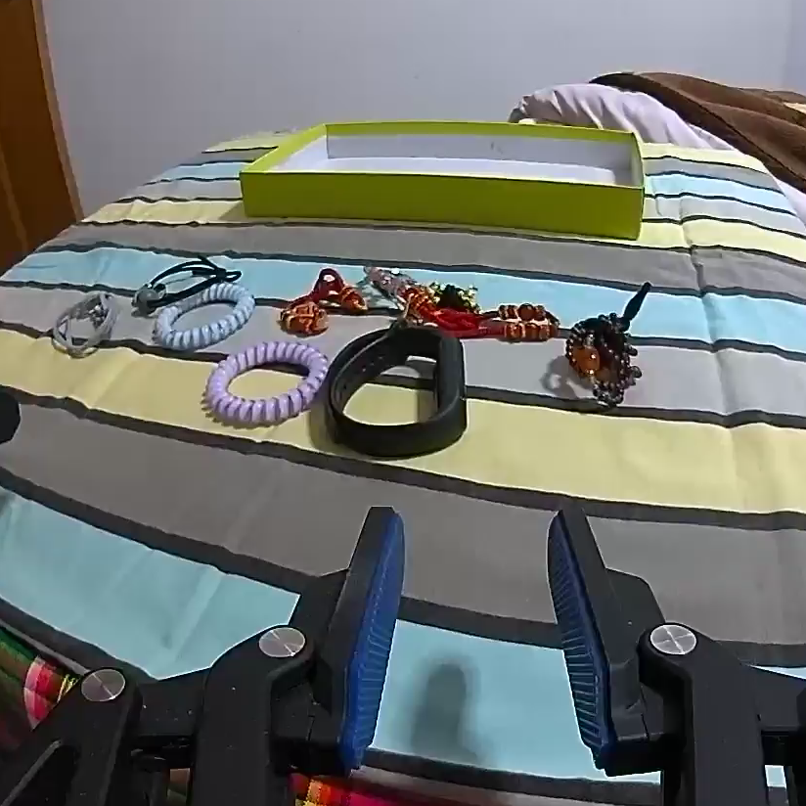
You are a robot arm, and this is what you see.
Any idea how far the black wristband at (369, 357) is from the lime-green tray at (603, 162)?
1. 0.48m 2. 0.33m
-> 2. 0.33m
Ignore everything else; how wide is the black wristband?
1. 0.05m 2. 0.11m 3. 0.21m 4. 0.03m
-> 1. 0.05m
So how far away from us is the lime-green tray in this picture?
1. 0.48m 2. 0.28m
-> 1. 0.48m
